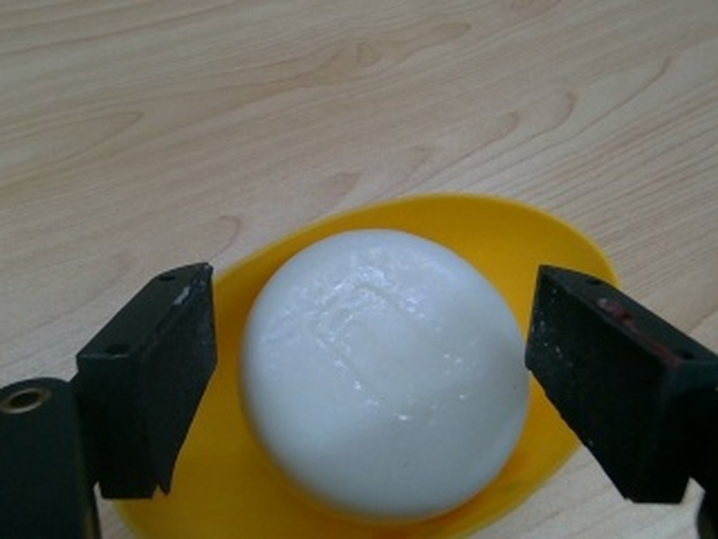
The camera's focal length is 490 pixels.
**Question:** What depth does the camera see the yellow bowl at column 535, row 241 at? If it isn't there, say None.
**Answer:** About 4.8 inches.

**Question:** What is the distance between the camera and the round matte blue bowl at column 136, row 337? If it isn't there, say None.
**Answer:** None

